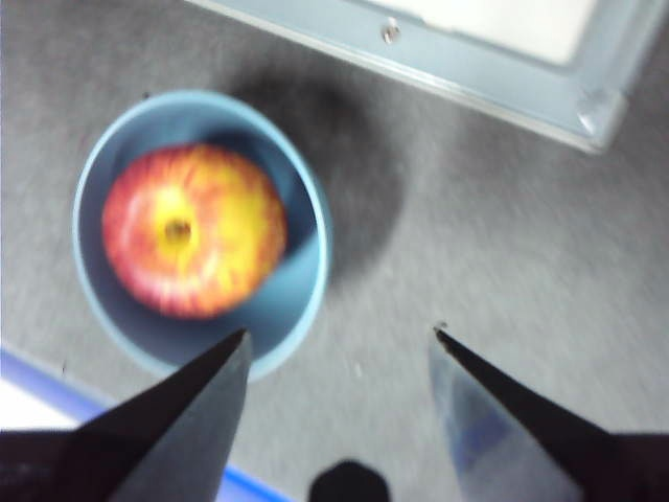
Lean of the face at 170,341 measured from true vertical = 16°
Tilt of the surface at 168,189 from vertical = 83°
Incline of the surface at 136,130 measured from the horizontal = 73°
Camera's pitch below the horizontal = 71°
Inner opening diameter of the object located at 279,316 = 113 millimetres
